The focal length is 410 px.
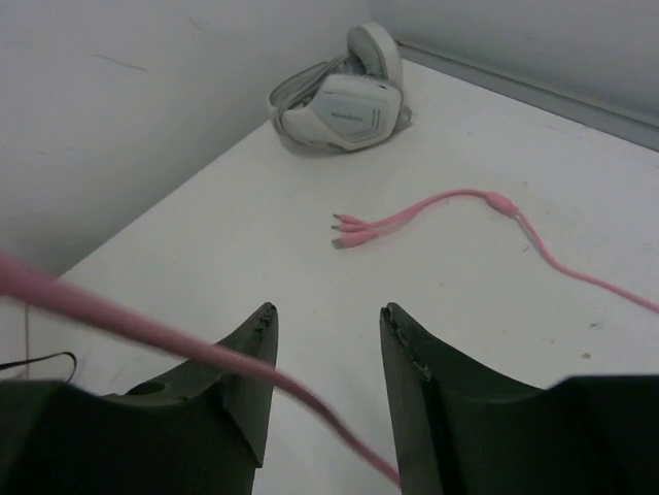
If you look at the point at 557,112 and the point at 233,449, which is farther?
the point at 557,112

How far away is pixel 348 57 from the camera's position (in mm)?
560

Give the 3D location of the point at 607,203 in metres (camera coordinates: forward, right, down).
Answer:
(0.371, 0.253, -0.043)

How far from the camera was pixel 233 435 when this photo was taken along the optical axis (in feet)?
0.270

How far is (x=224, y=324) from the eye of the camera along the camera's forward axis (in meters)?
0.451

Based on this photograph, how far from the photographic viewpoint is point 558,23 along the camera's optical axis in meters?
0.469

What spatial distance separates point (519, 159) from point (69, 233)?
2.369ft

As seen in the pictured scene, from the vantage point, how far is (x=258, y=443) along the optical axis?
0.111m

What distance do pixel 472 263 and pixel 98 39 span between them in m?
0.605

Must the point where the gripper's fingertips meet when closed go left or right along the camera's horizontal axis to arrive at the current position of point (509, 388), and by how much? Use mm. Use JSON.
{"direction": "right", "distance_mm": 34}

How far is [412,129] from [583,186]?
0.220 meters

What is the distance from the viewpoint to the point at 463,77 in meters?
0.576

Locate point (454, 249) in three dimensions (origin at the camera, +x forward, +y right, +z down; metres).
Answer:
(0.402, 0.119, -0.001)

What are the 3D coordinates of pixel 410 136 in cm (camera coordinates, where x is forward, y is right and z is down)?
(52.4, 9.8, -14.7)

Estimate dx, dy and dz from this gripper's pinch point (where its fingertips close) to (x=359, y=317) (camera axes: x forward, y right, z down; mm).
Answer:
(246, 27, 42)

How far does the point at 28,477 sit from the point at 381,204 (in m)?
0.452

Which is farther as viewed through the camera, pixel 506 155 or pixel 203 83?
pixel 203 83

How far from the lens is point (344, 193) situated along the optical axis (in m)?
0.506

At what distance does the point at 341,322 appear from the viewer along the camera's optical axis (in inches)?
15.74

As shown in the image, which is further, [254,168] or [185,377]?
[254,168]

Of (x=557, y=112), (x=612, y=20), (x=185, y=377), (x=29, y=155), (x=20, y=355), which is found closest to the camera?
(x=185, y=377)

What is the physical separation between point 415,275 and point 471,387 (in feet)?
1.084

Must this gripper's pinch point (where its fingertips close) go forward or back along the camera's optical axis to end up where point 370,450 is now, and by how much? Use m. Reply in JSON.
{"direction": "forward", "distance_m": 0.172}

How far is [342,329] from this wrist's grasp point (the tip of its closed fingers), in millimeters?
252

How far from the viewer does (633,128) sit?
16.79 inches

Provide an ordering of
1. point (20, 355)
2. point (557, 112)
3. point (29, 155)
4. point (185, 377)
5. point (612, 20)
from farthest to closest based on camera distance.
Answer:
point (29, 155), point (20, 355), point (557, 112), point (612, 20), point (185, 377)

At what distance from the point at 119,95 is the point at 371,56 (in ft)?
1.342
